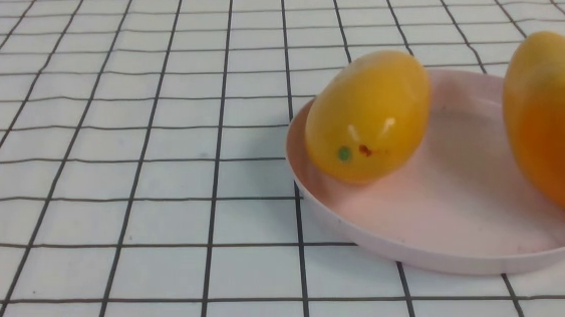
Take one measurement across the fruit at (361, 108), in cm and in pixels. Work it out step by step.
Real size ≈ 5.8 cm
Endpoints: (331, 81), (410, 153)
Apparent size = √((410 − 331)² + (153 − 81)²) = 107 px
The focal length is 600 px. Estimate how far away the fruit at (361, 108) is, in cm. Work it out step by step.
Distance = focal length × real size ÷ apparent size = 600 × 5.8 ÷ 107 = 32.5 cm
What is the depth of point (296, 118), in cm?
36.3
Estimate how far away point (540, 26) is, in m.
0.49
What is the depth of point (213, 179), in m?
0.36
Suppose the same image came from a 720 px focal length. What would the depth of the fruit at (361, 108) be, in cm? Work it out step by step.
Distance = focal length × real size ÷ apparent size = 720 × 5.8 ÷ 107 = 39.0 cm
